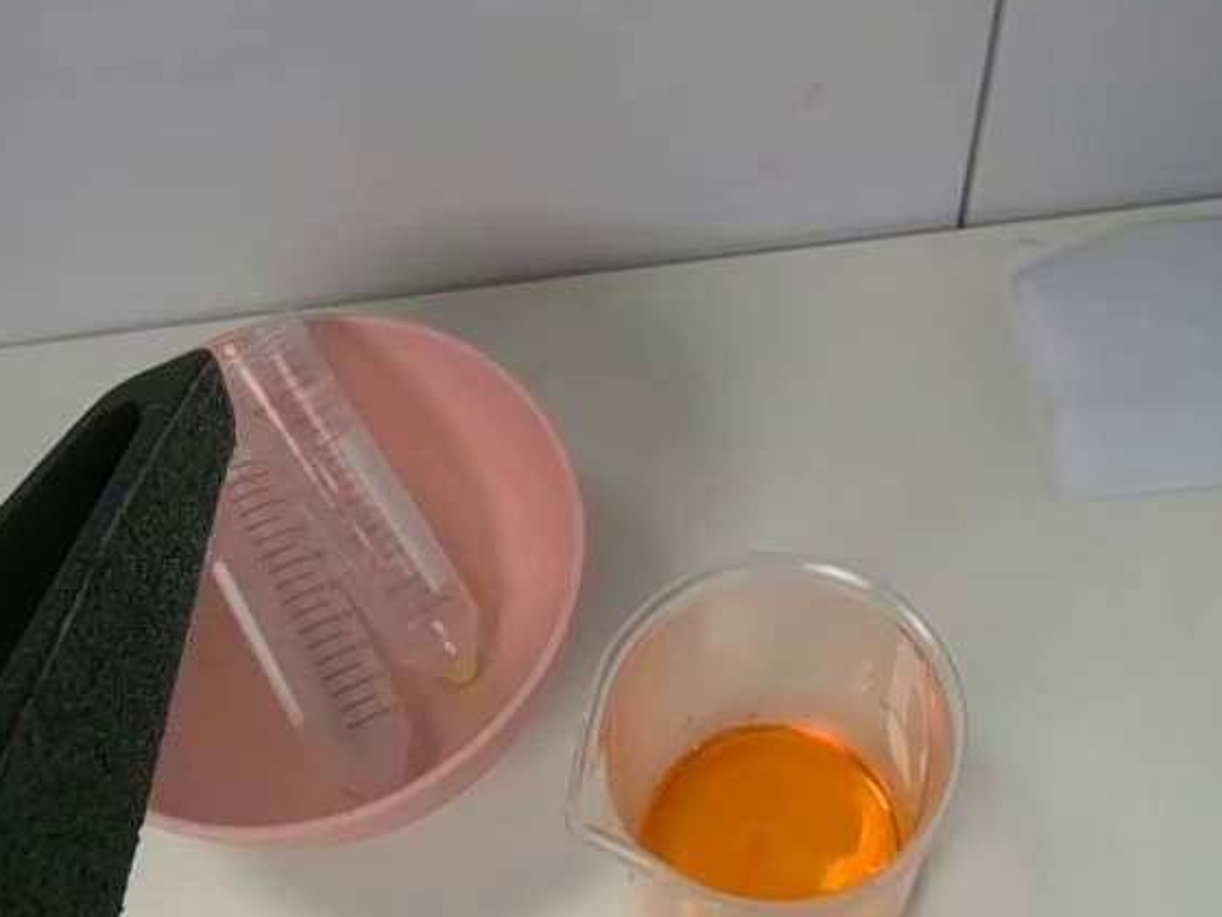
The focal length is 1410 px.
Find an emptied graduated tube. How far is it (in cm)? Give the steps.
Position in the image: (400, 584)
Edge pixels: (243, 330), (461, 683)
Size in pixels = √((461 - 243)² + (683 - 330)²) = 415 px
Real size ≈ 11.8 cm
Distance from the camera = focal length × real size / size in pixels = 1410 × 11.8 / 415 = 40.1 cm
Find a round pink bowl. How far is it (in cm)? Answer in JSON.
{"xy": [459, 424], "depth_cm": 41.2}
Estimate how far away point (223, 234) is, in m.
0.46
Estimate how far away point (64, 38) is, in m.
0.39
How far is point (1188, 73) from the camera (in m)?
0.45
